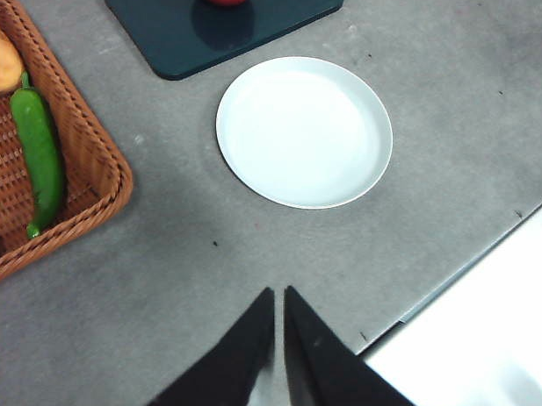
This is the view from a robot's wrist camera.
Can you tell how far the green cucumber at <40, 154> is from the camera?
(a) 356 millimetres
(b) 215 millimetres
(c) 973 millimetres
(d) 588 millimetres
(a)
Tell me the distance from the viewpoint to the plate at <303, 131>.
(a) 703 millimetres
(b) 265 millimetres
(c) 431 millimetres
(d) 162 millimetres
(c)
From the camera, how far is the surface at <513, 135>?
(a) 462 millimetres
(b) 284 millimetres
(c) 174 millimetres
(a)
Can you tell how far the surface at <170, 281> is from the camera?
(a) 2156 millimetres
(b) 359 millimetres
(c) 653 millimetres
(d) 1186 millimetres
(b)
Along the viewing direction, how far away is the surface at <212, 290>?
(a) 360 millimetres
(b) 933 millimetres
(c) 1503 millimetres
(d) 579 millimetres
(a)
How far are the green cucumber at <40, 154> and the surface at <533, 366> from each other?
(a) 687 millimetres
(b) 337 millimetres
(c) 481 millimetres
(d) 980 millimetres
(c)
